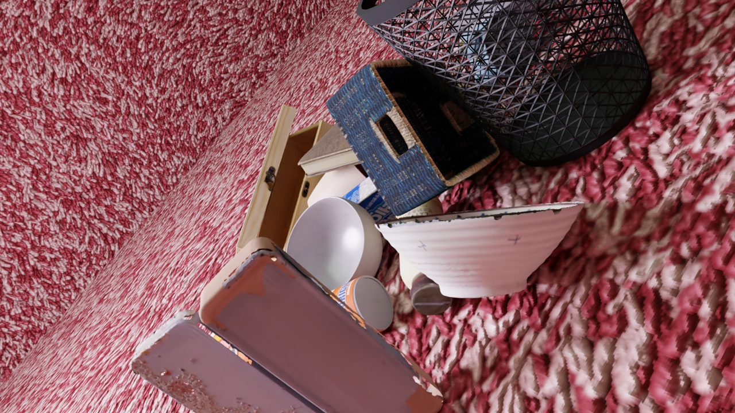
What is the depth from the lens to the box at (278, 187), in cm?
87.9
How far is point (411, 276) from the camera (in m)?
0.538
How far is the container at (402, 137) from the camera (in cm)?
58.6
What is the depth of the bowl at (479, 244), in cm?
46.2
